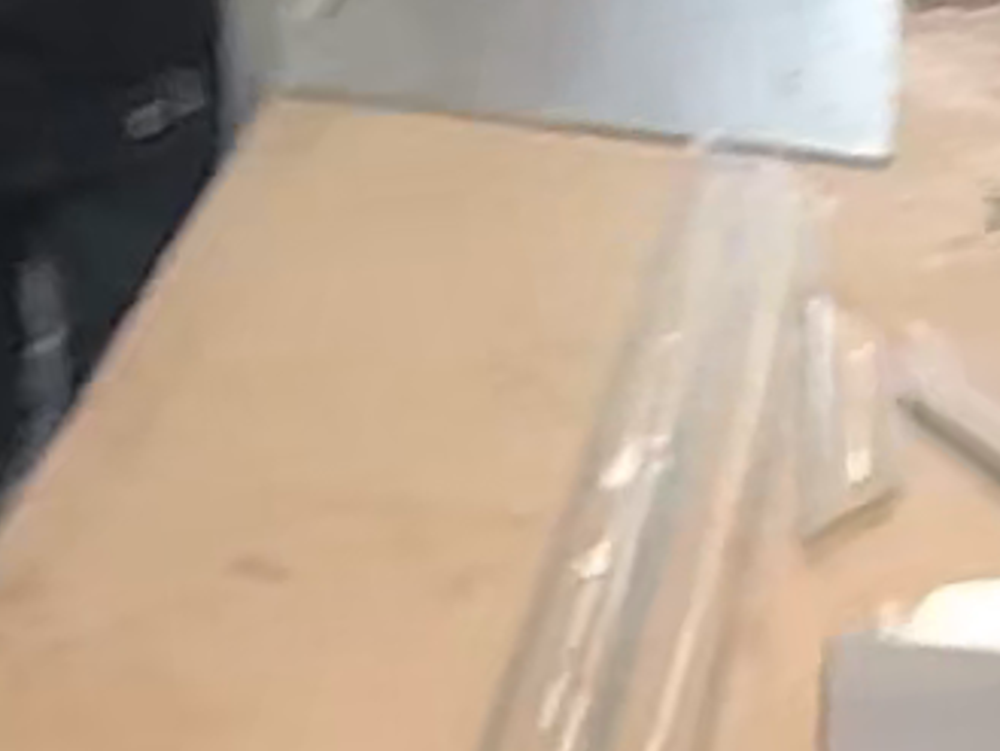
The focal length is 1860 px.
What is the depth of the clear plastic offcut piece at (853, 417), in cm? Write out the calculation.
Opposite edges: (821, 295), (827, 535)
True size ~ 12.1 cm
Apparent size = sqrt((827 - 821)**2 + (535 - 295)**2) = 240 px
Distance from the camera = focal length * true size / apparent size = 1860 * 12.1 / 240 = 93.8 cm
